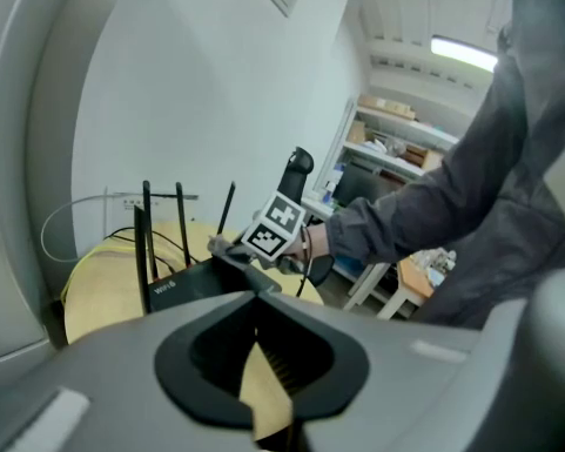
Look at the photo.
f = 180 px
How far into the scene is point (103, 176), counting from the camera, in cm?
Close to 30.3 cm.

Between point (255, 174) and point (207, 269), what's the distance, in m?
Around 0.551 m.

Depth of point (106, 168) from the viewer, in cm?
Its depth is about 30.0 cm.

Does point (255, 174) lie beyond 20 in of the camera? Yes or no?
Yes.

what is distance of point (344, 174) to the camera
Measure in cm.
Estimated at 161.5 cm.

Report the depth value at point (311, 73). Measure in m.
That's 0.718 m.

